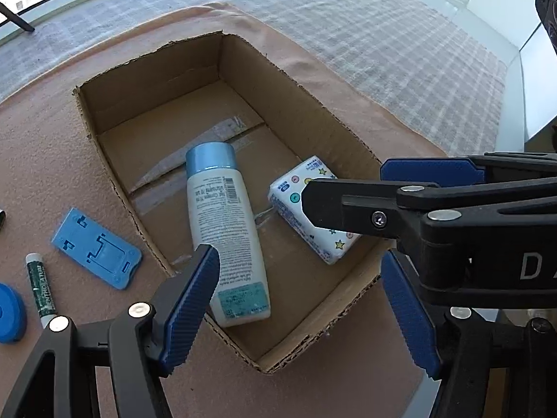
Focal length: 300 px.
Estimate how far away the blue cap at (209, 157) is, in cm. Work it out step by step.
Physical size ≈ 4.4 cm
Opposite edges: (185, 162), (234, 153)
Apparent size = sqrt((234 - 185)^2 + (162 - 153)^2) = 50 px
Depth = focal length * physical size / apparent size = 300 * 4.4 / 50 = 26.4 cm
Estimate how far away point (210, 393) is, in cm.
16.7
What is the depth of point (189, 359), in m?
0.178
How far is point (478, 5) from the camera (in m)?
1.122
